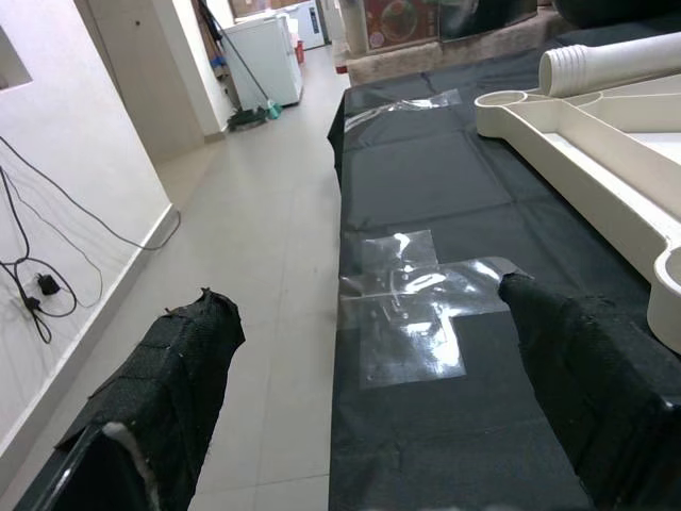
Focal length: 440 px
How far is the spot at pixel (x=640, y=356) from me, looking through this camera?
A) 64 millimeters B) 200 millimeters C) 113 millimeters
A
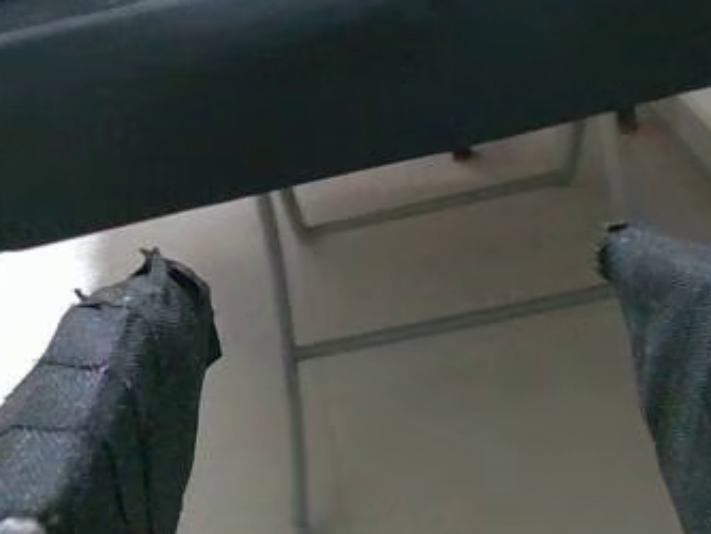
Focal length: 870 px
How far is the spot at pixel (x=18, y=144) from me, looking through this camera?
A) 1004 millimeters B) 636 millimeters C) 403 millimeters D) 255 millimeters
C
